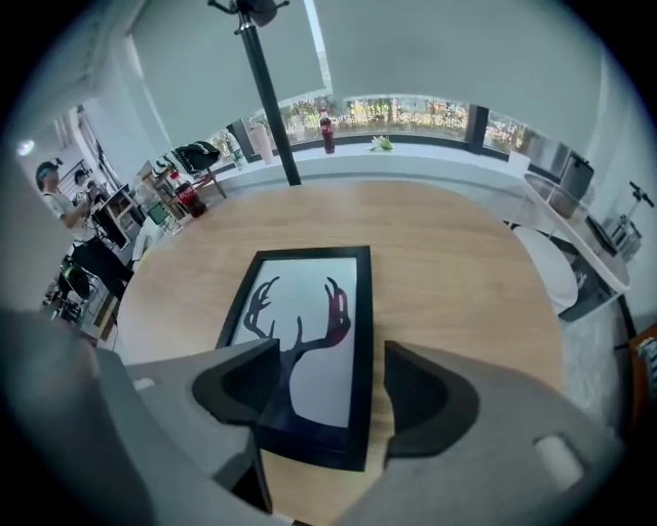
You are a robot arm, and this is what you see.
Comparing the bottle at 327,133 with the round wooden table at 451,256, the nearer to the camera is the round wooden table.
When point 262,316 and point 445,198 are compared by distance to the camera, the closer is point 262,316.
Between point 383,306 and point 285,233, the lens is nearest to point 383,306.
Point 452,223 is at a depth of 187 mm.
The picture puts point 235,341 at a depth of 136 mm.
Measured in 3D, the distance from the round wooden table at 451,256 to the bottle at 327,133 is 901 mm.
